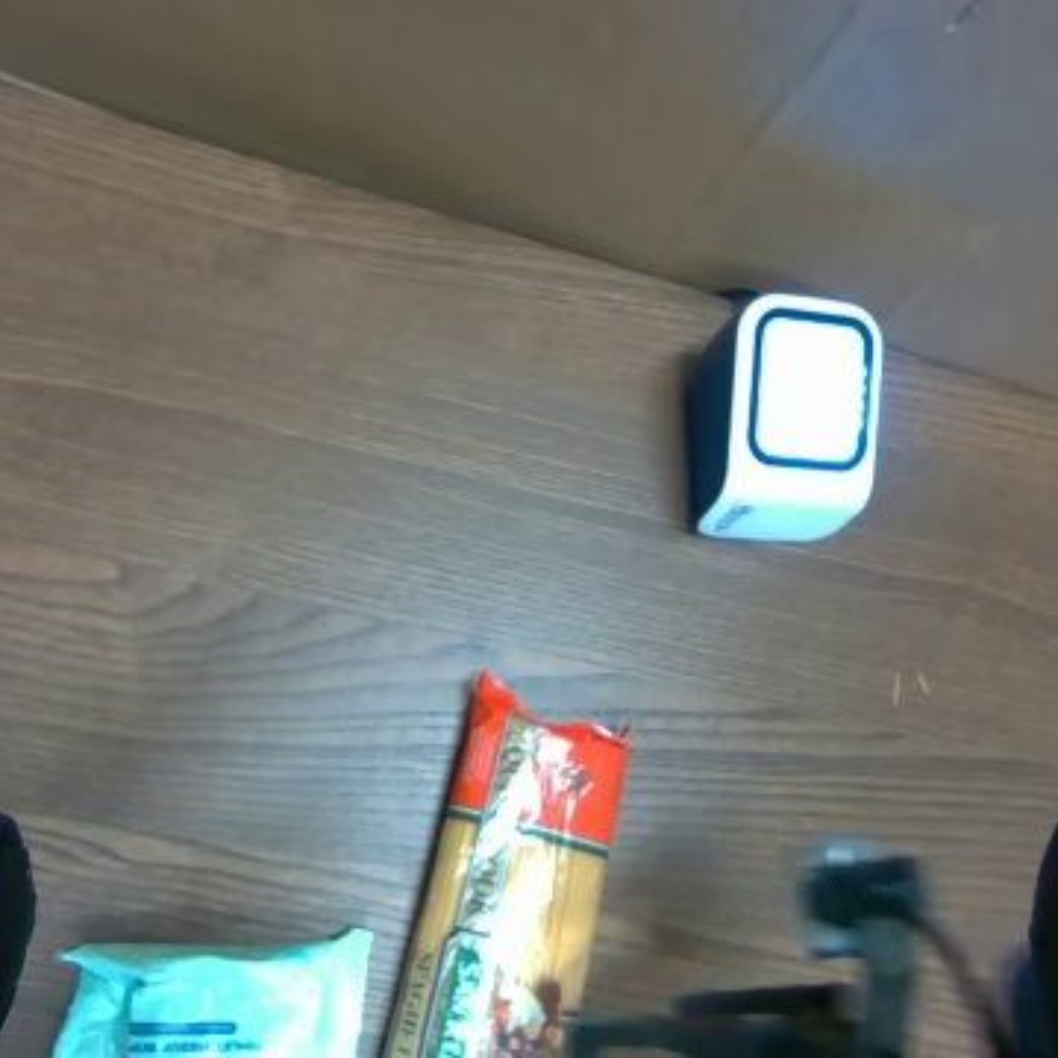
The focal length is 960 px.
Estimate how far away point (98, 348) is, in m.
0.51
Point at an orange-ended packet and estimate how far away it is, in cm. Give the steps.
Position in the image: (530, 821)
Edge pixels: (434, 864), (597, 904)
Size in the image = √((597 − 434)² + (904 − 864)²) = 168 px
Real size ≈ 8.1 cm
Distance = focal length × real size / size in the image = 960 × 8.1 / 168 = 46.3 cm
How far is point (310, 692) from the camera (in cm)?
48.2
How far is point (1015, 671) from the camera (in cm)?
59.3
